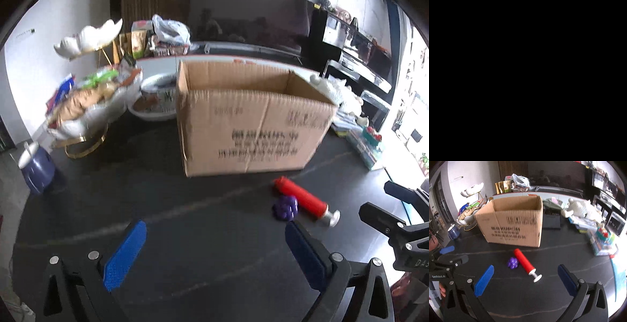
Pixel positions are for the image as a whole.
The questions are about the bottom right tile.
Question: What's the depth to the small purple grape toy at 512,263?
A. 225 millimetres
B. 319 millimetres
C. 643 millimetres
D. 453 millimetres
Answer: A.

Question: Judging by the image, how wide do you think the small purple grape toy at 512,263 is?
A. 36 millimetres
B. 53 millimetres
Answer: A.

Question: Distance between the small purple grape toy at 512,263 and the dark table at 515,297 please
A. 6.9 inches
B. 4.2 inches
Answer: B.

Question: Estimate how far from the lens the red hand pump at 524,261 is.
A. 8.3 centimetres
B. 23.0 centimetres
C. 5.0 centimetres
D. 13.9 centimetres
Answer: B.

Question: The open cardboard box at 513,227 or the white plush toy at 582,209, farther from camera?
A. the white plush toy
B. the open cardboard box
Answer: A.

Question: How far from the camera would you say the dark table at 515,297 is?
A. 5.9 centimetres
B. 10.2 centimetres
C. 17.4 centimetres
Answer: C.

